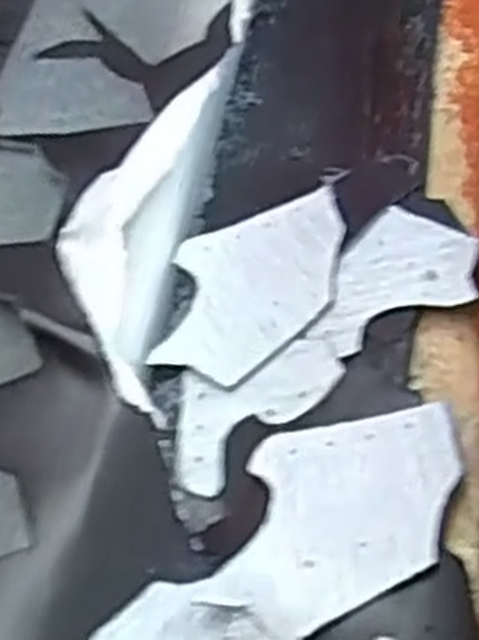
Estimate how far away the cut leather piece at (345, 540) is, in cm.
49.8
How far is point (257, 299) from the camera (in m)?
0.601
